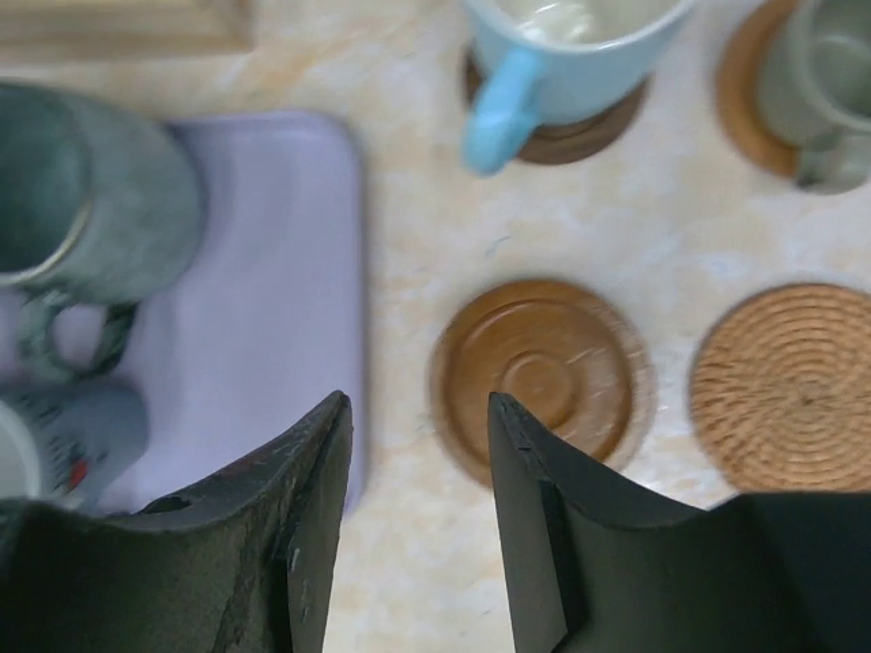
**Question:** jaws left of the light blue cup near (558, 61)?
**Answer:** Yes

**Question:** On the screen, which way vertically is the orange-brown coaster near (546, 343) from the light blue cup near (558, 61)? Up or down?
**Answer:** Down

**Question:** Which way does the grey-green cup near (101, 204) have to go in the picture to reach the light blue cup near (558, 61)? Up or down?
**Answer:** Up

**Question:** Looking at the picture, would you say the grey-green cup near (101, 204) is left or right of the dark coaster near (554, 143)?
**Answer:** Left

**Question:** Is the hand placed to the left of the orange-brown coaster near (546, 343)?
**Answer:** Yes

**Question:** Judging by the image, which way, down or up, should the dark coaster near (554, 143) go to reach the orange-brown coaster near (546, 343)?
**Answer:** Down

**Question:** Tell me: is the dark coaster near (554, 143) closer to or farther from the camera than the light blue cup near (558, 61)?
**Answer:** Farther

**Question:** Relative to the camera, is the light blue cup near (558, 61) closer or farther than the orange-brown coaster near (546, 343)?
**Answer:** Closer

